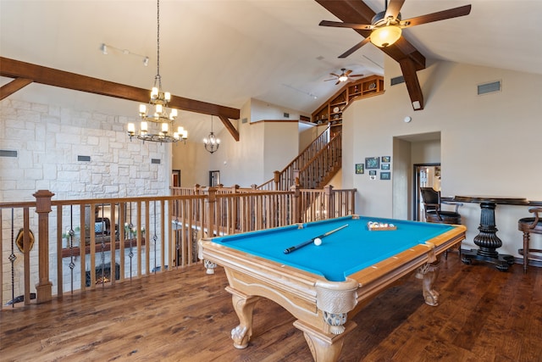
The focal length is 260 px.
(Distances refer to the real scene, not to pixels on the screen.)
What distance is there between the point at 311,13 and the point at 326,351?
4.92 m

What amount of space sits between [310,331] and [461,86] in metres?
5.47

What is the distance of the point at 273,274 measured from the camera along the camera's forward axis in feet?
4.56

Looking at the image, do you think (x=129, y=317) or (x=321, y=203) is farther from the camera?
(x=321, y=203)

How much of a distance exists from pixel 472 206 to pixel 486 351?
3.69m

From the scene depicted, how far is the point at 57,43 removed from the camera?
5453 mm

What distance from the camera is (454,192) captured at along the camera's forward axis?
498cm

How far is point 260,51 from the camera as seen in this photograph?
7500 millimetres

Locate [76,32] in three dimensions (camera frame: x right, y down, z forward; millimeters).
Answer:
(-3949, -3012, 5352)

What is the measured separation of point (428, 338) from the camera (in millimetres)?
1989

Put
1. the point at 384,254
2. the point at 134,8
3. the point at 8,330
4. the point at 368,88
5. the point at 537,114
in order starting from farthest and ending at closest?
the point at 368,88 → the point at 134,8 → the point at 537,114 → the point at 8,330 → the point at 384,254

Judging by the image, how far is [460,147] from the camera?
491 centimetres

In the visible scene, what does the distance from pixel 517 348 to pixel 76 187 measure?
8.67m

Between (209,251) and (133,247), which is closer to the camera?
(209,251)

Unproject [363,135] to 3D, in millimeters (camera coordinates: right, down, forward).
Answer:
(2197, -1083, 6238)

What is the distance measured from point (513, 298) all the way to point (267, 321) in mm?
2596

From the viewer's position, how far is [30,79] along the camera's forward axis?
225 inches

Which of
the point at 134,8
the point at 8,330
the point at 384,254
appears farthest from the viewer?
the point at 134,8

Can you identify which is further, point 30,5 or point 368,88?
point 368,88

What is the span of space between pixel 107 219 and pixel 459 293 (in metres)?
8.25

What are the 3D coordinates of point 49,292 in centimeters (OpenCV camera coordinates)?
(-218, 109, 259)

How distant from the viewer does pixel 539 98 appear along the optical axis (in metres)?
4.14

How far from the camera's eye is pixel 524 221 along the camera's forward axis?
3660mm
